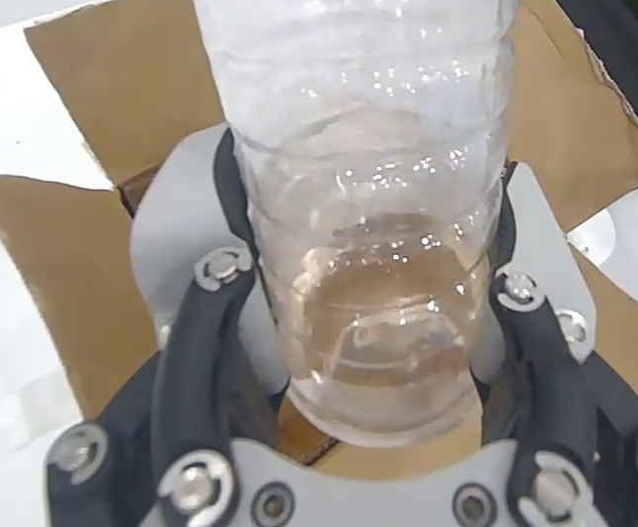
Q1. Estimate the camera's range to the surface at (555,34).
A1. 38.1 centimetres

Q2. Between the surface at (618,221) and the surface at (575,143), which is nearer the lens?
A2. The surface at (575,143)

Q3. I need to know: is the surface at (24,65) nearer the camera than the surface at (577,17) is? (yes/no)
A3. Yes

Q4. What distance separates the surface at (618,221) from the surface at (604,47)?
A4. 61.3 centimetres

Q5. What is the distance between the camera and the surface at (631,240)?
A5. 133.4 centimetres

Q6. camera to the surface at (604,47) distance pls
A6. 93.0 centimetres

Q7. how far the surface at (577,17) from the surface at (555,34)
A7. 74.3 centimetres

